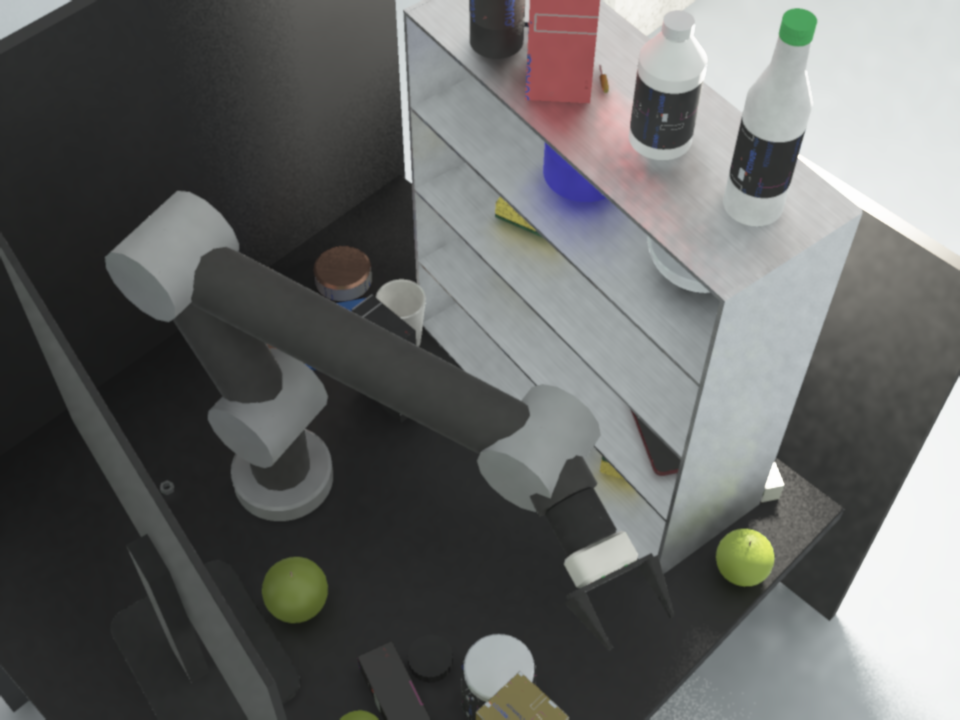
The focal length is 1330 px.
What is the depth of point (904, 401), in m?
1.850
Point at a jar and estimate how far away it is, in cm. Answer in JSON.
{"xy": [492, 669], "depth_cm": 153.1}
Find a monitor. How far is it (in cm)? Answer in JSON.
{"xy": [168, 572], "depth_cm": 141.0}
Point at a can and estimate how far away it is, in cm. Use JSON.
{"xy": [342, 273], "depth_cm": 197.1}
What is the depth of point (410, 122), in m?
1.628
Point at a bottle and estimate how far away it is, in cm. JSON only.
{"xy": [772, 127], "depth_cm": 119.8}
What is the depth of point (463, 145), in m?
1.568
